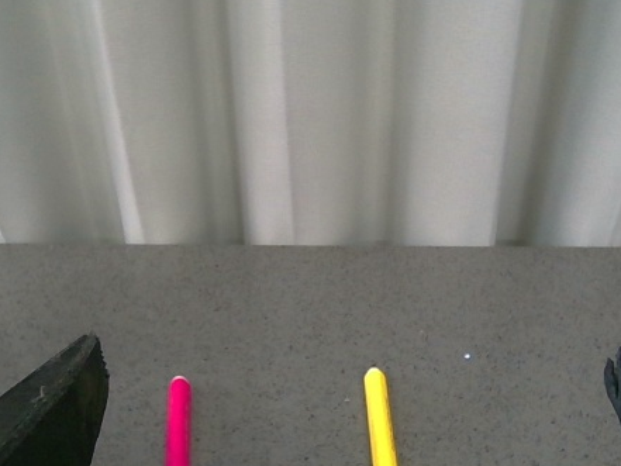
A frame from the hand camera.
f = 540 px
Q1. roughly how long is a standard olympic swimming pool?
A1. an olympic pool is 50 metres long.

Q2. what things can you see here?
A2. pink stick, yellow stick, speckled grey surface, pale curtain, dark gripper fingers

Q3. Point (593, 214) vs point (441, 41), which is nearer the lens?
A3. point (441, 41)

Q4. Less than 1 metre from the camera: is that where point (238, 375) is?
A4. yep

Q5. Where along the depth axis is point (21, 64), counting from the camera in meters?
A5. 0.51

Q6. picks left: 72, battery: 58%
how many picks are still left?
A6. there are 72 picks left.

Q7. tell me what's going on in this picture
A7. a pink stick and a yellow stick lie on a speckled grey surface in front of a pale curtain, with dark gripper parts at the edges.

Q8. is there a banana on the table?
A8. no, there's no banana in view.

Q9. How much farther from the camera is point (283, 82) than the pink pen at (176, 438) in meters?
A9. 0.13

